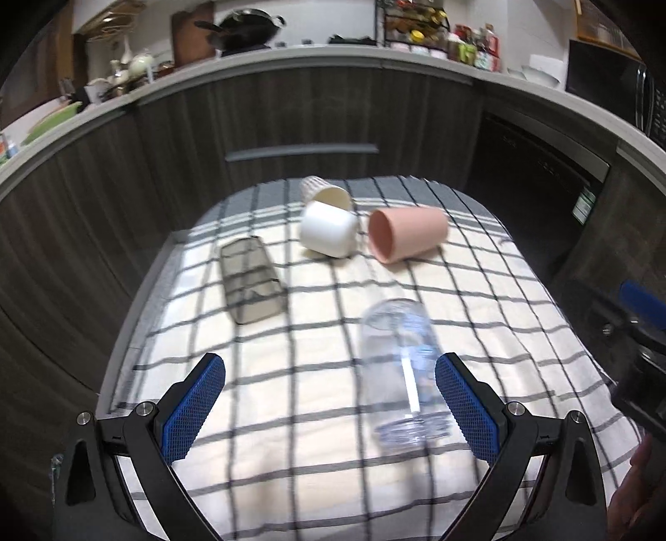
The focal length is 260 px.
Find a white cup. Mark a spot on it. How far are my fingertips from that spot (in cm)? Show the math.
Where the fingertips would meet: pixel (329, 349), depth ≈ 13.1 cm
White cup: pixel (329, 228), depth ≈ 31.0 cm
Forward = object depth - fingertip depth = 31.0 - 13.1 = 17.9 cm
Right of the fingertips ≈ -0.1 cm
Down from the fingertips ≈ -10.1 cm
Total distance = sqrt(forward^2 + right^2 + down^2) = sqrt(17.9^2 + (-0.1)^2 + (-10.1)^2) = 20.6 cm
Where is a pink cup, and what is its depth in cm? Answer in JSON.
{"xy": [406, 232], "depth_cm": 29.8}
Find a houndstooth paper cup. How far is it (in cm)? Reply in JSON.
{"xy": [315, 188], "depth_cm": 36.1}
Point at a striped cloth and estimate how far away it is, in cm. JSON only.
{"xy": [285, 459], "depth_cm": 17.7}
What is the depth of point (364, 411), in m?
0.208
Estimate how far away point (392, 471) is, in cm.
16.8
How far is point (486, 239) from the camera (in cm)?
38.1
